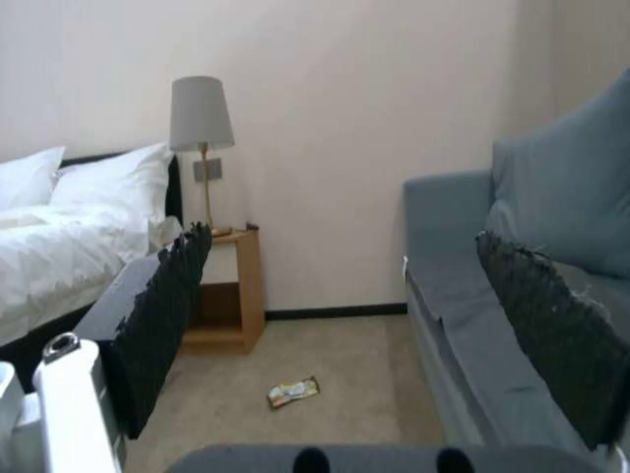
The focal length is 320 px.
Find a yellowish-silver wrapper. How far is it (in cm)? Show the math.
Position in the image: (294, 393)
Opposite edges: (267, 400), (317, 383)
Apparent size = sqrt((317 - 267)^2 + (400 - 383)^2) = 53 px
Physical size ≈ 20.4 cm
Depth = focal length * physical size / apparent size = 320 * 20.4 / 53 = 123.2 cm
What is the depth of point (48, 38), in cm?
192.6
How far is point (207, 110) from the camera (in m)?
1.517
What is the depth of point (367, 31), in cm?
169.1
